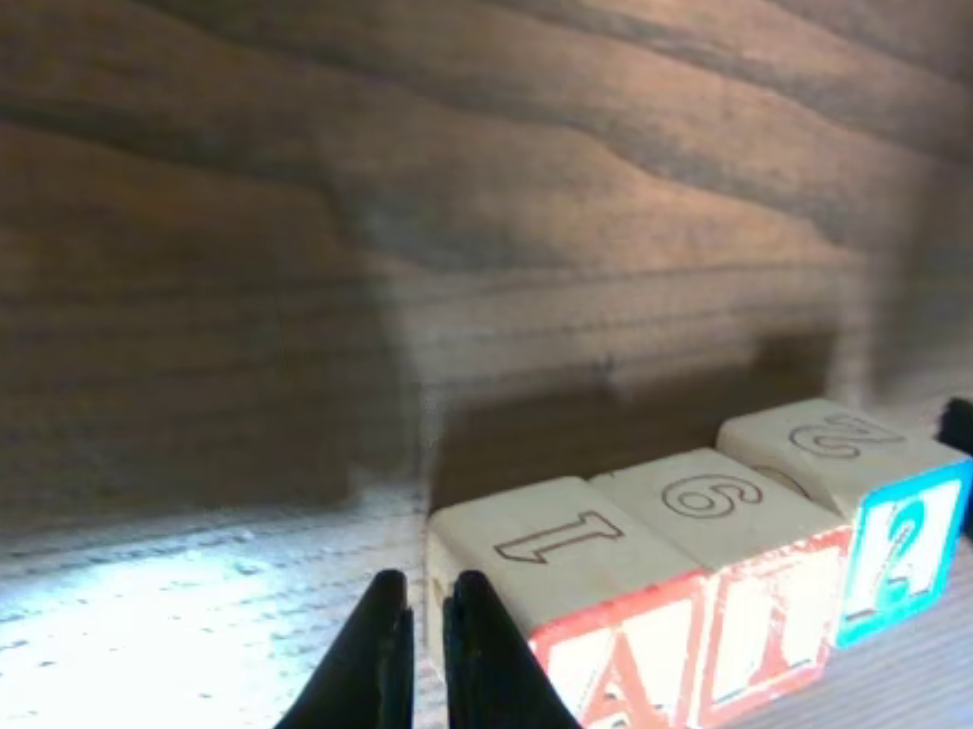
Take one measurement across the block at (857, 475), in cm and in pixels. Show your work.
True size ≈ 4.0 cm
Opposite edges: (813, 401), (934, 602)
Size in the image = √((934 − 813)² + (602 − 401)²) = 235 px
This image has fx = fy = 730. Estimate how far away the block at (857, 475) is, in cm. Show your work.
Distance from the camera = focal length × true size ÷ size in the image = 730 × 4.0 ÷ 235 = 12.4 cm
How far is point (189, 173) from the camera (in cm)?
8.4
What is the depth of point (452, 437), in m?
0.111
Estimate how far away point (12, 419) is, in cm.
8.4
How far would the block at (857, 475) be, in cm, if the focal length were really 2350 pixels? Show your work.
Distance from the camera = focal length × true size ÷ size in the image = 2350 × 4.0 ÷ 235 = 40.0 cm
